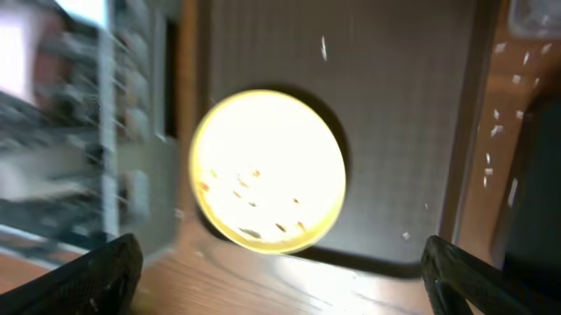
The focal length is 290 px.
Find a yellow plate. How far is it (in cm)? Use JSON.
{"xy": [261, 126], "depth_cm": 33.1}
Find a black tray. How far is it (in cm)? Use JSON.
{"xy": [392, 86], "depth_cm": 28.6}
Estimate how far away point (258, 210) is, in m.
0.345
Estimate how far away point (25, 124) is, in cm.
36.5
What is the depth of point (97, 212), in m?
0.408
